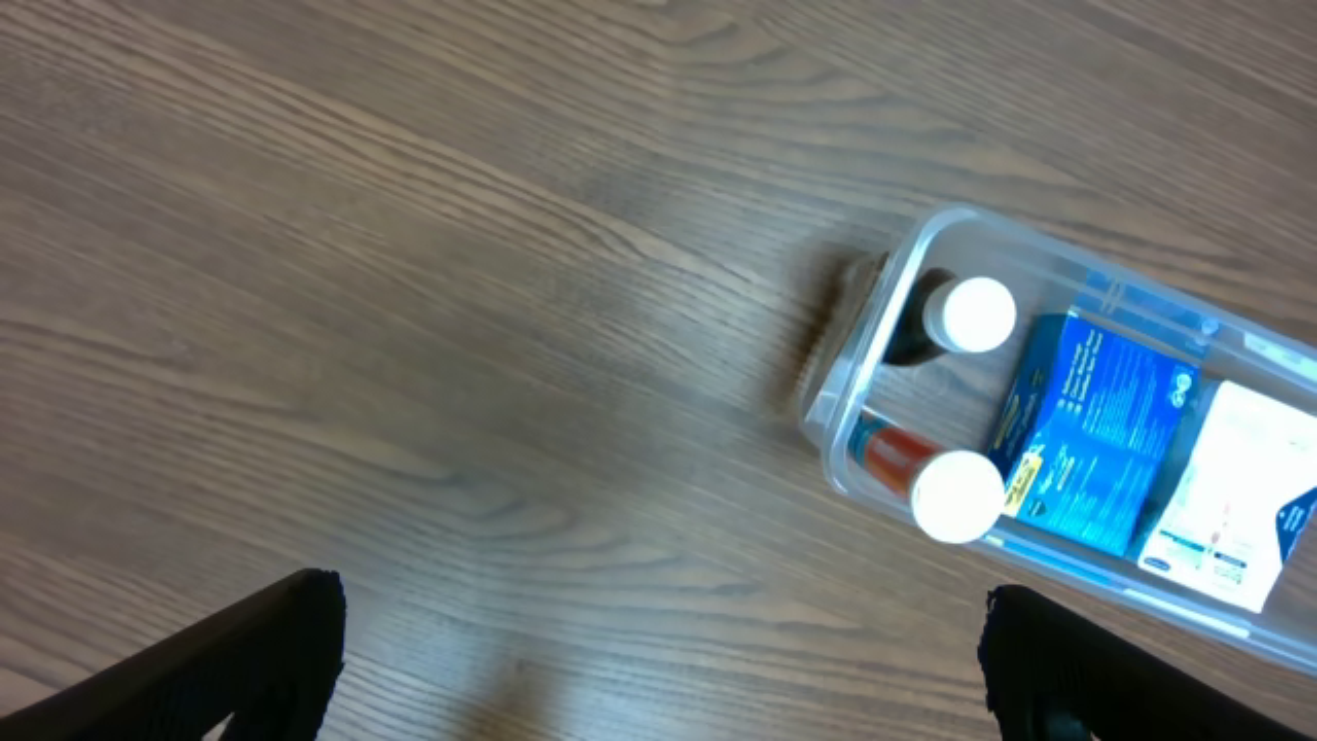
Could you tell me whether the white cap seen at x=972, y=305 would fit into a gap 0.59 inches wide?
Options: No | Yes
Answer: No
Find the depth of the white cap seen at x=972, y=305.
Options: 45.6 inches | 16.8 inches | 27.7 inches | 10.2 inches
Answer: 10.2 inches
